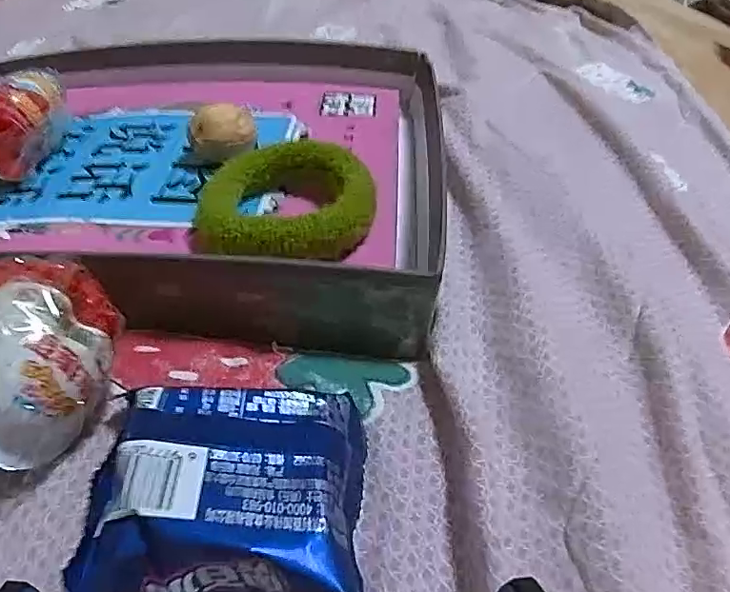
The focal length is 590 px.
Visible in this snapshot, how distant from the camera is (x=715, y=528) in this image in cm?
14.6

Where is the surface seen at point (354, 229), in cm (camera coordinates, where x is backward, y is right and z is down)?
(-22.3, -0.4, -2.5)

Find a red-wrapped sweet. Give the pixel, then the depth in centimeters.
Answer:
[18, 125], 25.5 centimeters

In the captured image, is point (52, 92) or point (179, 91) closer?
point (52, 92)

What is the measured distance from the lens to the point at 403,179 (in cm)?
27.7

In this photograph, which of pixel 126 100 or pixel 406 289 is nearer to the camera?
pixel 406 289

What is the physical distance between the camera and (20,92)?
25.6 centimetres

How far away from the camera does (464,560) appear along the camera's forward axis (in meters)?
0.14

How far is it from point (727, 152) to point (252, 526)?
1.406 ft

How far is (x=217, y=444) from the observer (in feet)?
0.44

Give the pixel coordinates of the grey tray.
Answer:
(128, 301)

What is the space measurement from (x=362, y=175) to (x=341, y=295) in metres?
0.07

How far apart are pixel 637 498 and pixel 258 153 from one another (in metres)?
0.20

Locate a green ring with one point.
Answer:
(285, 201)

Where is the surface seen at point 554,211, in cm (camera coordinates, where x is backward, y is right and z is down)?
(-26.8, 9.0, -4.3)

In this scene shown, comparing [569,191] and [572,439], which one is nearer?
[572,439]

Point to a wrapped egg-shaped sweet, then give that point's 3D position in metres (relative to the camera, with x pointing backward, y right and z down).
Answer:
(32, 363), at (-0.130, -0.083, 0.014)

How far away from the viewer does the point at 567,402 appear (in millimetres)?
179

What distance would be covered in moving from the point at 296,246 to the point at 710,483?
0.536 feet

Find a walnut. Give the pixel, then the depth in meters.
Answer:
[223, 129], 0.267 meters

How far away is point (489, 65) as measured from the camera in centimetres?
40.3

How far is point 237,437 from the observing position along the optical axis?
0.14m
